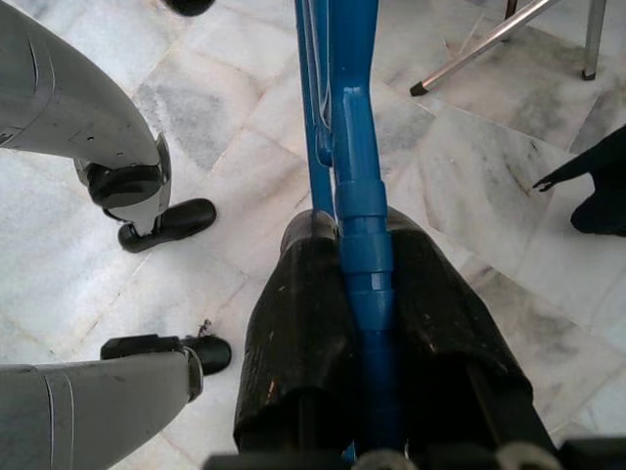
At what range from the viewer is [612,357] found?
757 millimetres

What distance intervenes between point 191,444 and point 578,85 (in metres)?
1.120

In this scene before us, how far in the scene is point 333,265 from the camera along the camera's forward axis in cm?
6.7

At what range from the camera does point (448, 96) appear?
88.6 cm

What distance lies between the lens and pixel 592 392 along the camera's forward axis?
0.738 metres

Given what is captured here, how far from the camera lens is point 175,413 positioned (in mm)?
361

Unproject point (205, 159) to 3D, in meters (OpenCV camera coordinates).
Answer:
(-0.221, -0.147, 0.804)

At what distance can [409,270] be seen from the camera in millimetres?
65

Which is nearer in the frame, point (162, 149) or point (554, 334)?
point (162, 149)

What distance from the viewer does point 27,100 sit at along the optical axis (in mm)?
255

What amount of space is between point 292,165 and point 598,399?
73.5 cm

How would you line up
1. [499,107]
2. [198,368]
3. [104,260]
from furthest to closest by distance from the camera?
[499,107] → [104,260] → [198,368]

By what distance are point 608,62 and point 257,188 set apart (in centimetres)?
89.0

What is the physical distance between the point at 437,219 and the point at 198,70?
24.06 inches

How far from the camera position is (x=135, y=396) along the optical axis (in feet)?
0.986

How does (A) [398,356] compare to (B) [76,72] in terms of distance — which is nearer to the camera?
(A) [398,356]

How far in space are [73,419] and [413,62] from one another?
3.006 feet

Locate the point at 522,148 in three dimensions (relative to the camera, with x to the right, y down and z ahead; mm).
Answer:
(462, -182, 863)

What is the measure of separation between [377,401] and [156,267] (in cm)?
75.2

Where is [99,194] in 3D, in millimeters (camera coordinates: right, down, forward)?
(-227, -39, 414)

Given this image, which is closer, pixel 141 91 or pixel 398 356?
pixel 398 356

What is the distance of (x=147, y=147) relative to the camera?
406 mm

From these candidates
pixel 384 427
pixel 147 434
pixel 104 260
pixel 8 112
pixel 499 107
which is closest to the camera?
pixel 384 427
